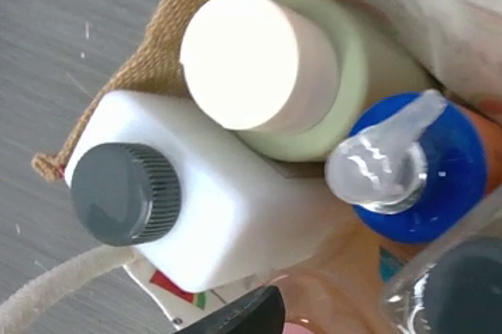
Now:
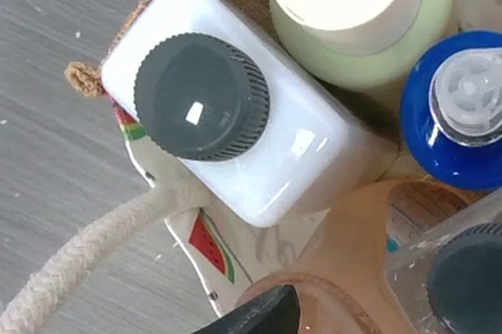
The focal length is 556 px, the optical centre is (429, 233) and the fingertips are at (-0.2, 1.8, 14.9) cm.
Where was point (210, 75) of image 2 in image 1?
[116, 177]
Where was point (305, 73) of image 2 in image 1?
[246, 156]
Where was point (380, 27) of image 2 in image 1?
[292, 115]
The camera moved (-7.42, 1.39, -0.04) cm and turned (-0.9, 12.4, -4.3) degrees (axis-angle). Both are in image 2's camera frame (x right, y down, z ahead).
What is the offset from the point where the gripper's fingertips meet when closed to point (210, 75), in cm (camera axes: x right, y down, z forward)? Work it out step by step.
Same point in image 1: (116, 177)
Lens distortion: small
Without the rotation = (116, 177) rotated by (0.9, -12.4, 4.3) degrees = (-62, 126)
Parallax in x = -62 - 210 = -272 px
Pixels from centre = -62 - 429 = -491 px
Depth = (focal length * move right - pixels from centre * move ahead) / parallax = (556 * (-7.42) - (-491) * (-0.04)) / (-272) = (-4125.52 - 19.64) / (-272) = -4145.16 / (-272) = 15.2 cm
Right of the camera = (x - centre x) * depth / focal length = (210 - 429) * 15.2 / 556 = -6.0 cm
Down from the camera = (y - centre y) * depth / focal length = (75 - 233) * 15.2 / 556 = -4.3 cm
Offset = (right, down, depth) - fingertips = (-6.0, -4.3, 15.2) - (-0.2, 1.8, 14.9) = (-5.8, -6.1, 0.3) cm
Between the fingers? no
